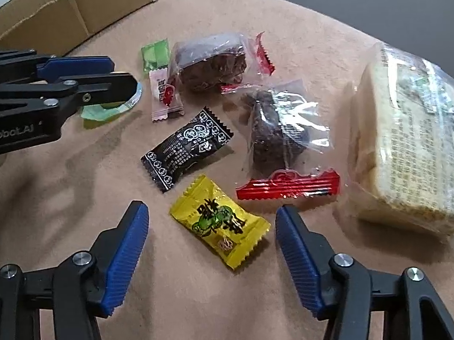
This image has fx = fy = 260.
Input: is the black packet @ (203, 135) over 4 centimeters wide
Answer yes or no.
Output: no
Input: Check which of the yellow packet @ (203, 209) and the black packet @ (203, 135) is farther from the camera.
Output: the black packet
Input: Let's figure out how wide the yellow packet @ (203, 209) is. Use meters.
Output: 0.024 meters
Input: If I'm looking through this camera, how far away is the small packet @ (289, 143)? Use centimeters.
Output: 12.5 centimeters
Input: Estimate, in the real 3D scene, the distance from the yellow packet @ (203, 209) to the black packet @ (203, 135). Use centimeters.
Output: 4.4 centimeters
